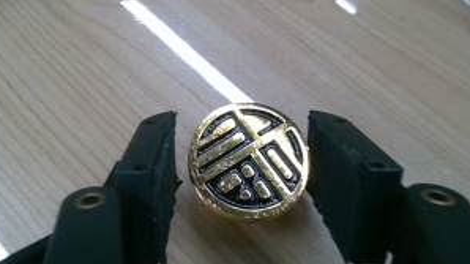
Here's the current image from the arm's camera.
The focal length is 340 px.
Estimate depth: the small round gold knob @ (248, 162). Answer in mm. around 80 mm
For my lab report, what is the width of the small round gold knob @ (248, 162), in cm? around 2.8 cm
